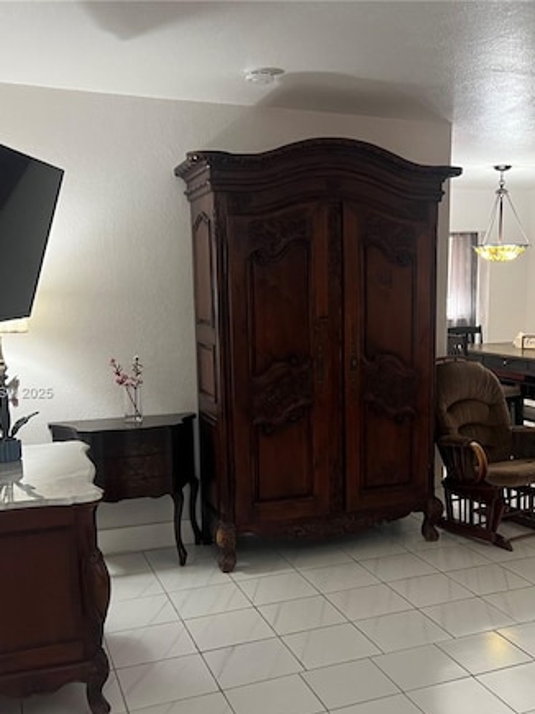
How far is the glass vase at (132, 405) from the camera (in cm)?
397.9
